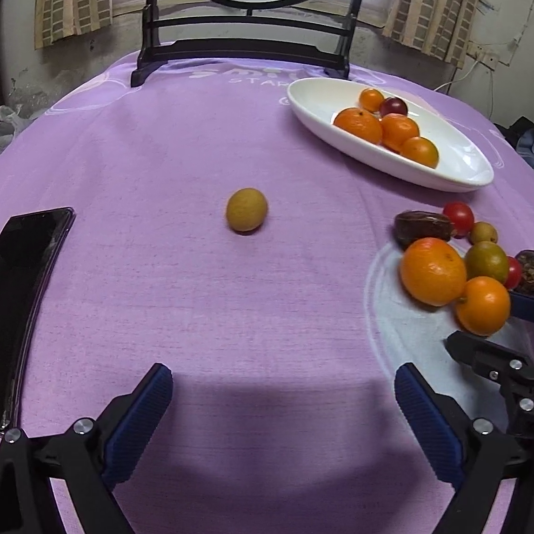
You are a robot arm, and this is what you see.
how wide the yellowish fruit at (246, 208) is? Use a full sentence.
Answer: The breadth of the yellowish fruit at (246, 208) is about 2.5 centimeters.
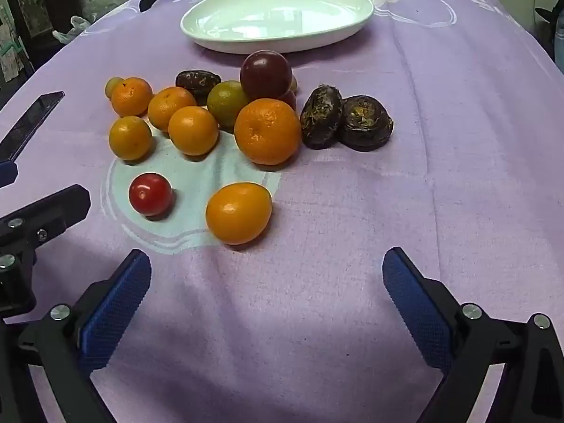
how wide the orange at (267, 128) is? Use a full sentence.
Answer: The breadth of the orange at (267, 128) is about 4.5 centimeters.
